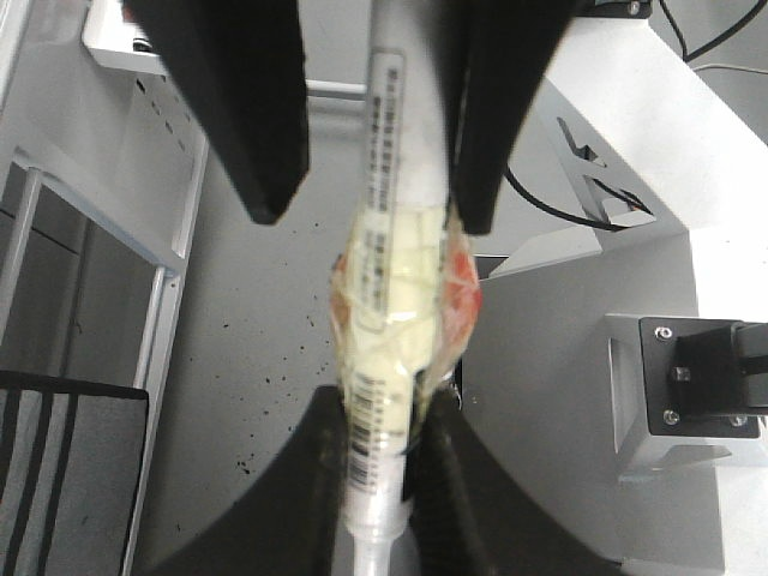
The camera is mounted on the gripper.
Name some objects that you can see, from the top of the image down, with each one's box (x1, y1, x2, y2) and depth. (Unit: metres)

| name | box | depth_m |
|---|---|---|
| gray metal frame | [463, 19, 768, 576] | 0.625 |
| black metal block | [640, 317, 760, 438] | 0.331 |

